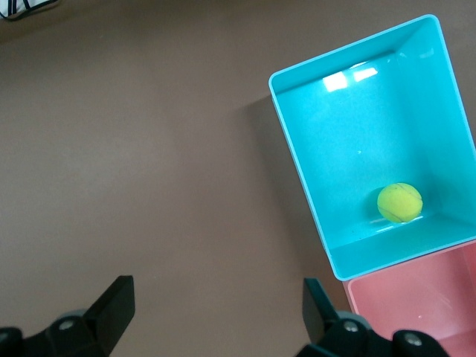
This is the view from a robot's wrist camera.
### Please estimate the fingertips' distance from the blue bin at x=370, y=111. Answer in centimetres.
44.8 cm

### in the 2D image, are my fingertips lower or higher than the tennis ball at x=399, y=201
lower

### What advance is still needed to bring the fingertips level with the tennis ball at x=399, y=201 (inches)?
11.4 in

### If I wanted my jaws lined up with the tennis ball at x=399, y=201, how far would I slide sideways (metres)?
right 0.266 m

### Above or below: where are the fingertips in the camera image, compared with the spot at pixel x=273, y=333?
above

